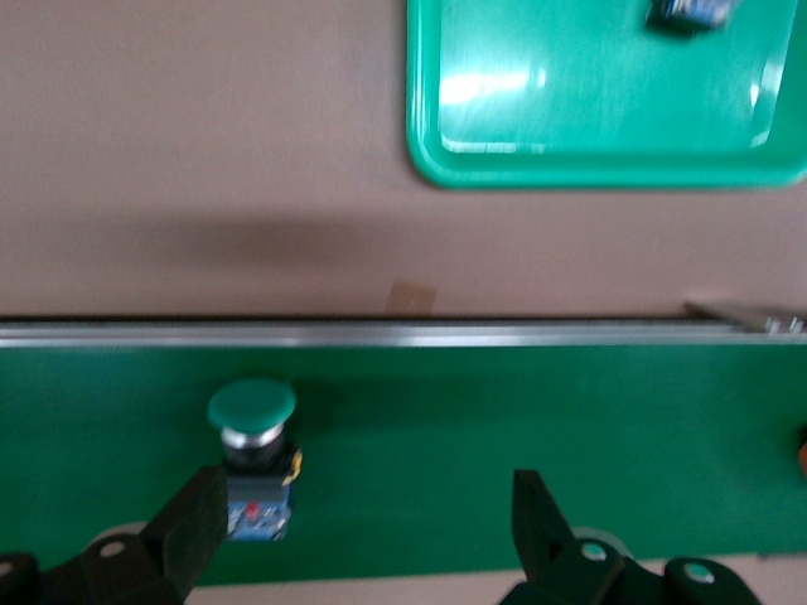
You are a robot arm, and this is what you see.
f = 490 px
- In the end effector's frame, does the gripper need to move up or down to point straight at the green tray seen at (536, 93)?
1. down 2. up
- 2
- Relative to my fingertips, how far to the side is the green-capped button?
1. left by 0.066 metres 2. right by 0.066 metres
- 1
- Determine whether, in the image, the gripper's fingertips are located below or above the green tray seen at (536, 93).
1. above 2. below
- 2
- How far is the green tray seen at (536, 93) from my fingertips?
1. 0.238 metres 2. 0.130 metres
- 1
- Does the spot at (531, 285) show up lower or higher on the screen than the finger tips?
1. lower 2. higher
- 2
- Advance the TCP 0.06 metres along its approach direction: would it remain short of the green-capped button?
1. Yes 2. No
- 1
